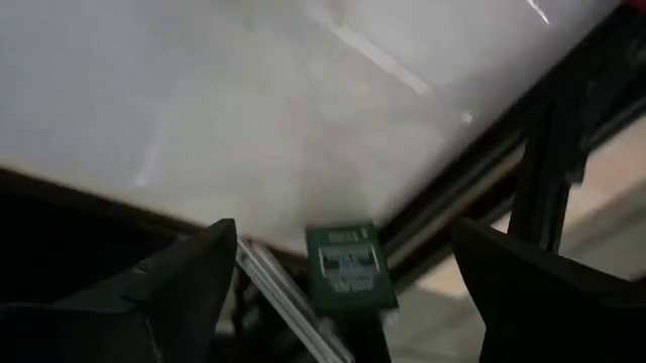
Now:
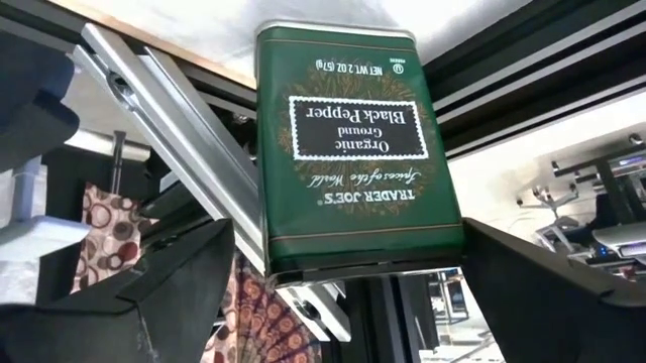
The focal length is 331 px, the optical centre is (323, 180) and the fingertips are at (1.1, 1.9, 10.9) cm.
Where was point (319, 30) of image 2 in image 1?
[331, 226]
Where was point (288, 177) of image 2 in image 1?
[321, 283]
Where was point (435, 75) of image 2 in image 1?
[387, 231]
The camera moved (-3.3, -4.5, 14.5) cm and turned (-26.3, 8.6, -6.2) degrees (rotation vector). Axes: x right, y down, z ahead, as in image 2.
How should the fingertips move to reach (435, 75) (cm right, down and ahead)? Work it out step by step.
Same point in image 1: (387, 231)
Lens distortion: small
Without the rotation = (387, 231) rotated by (26.3, -8.6, 6.2) degrees = (340, 80)
Shift in x = 340 - 435 = -95 px
Pixels from centre = 340 - 323 = 17 px
Depth = (focal length × move right - pixels from centre × move ahead) / shift = (331 × (-3.3) - 17 × 14.5) / (-95) = (-1092.3 - 246.5) / (-95) = -1338.8 / (-95) = 14.1 cm
Right of the camera = (x - centre x) × depth / focal length = (435 - 323) × 14.1 / 331 = 4.8 cm
Down from the camera = (y - centre y) × depth / focal length = (75 - 180) × 14.1 / 331 = -4.5 cm
Offset = (right, down, depth) - fingertips = (4.8, -4.5, 14.1) - (1.1, 1.9, 10.9) = (3.7, -6.4, 3.2) cm
Between the fingers? no
